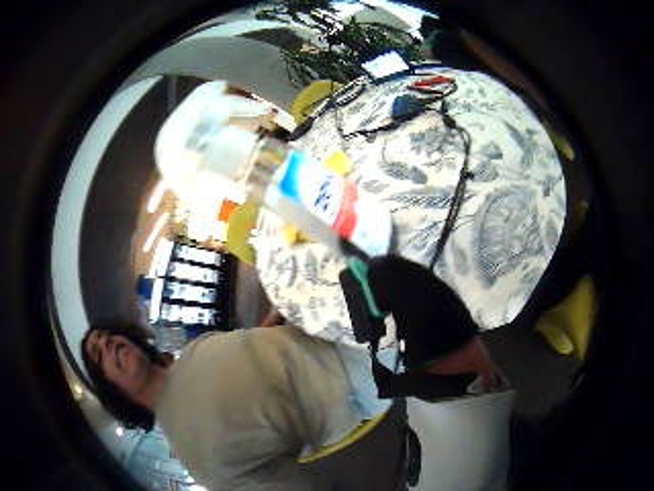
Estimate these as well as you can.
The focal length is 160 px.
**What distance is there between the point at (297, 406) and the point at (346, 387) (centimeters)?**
14 centimeters.

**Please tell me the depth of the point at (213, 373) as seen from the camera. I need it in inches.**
10 inches.

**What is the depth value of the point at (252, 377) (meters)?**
0.27 meters.

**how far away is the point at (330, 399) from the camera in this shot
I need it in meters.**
0.31 meters.

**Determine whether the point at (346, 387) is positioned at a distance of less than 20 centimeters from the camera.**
No.

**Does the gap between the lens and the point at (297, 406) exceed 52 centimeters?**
No.

